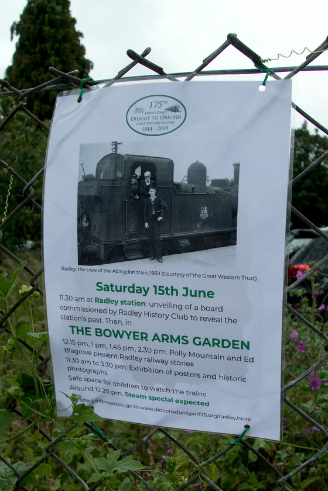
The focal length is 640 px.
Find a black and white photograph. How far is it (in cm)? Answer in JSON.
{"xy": [150, 207], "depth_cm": 54.7}
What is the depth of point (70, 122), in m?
0.59
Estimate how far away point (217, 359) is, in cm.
54.4
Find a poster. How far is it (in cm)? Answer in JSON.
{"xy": [169, 252], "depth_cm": 54.5}
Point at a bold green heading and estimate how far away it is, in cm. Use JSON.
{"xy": [155, 290], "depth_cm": 55.4}
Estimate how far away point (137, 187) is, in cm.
55.1
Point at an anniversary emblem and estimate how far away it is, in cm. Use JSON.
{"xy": [156, 115], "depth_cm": 55.3}
